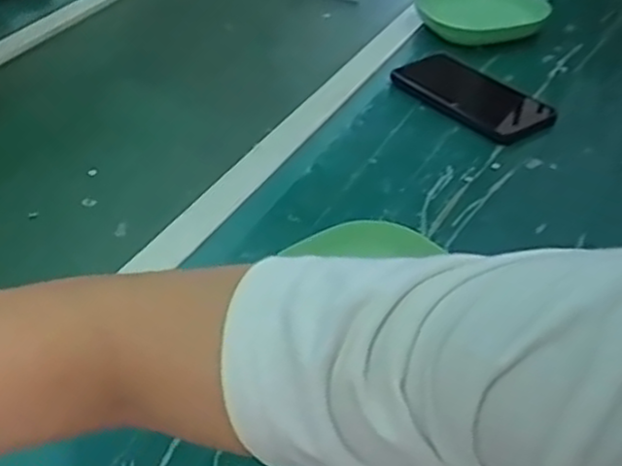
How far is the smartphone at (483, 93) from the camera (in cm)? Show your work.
Edge pixels: (404, 65), (537, 130)
Real size across the view ~ 14.8 cm
Size in the image = sqrt((537 - 404)**2 + (130 - 65)**2) = 148 px
Focal length ~ 770 px
Depth = focal length * real size / size in the image = 770 * 14.8 / 148 = 77.0 cm
